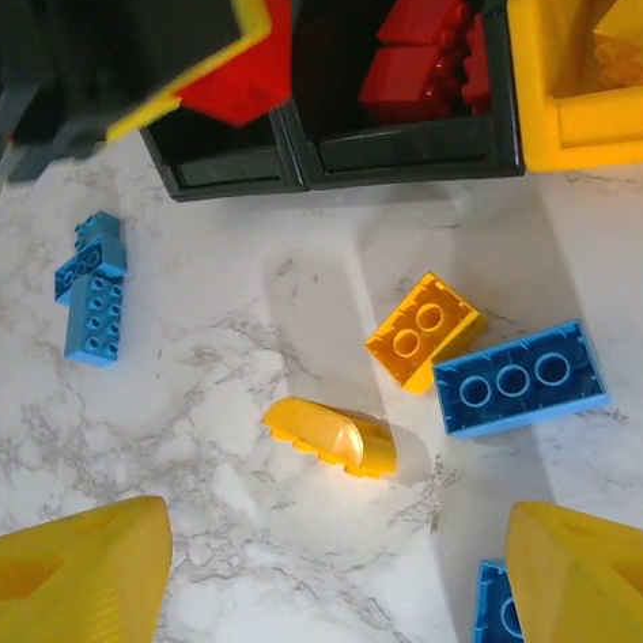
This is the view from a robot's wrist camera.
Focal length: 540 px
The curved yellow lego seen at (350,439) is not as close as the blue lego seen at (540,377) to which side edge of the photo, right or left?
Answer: right
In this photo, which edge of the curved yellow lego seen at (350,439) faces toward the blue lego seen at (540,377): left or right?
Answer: right
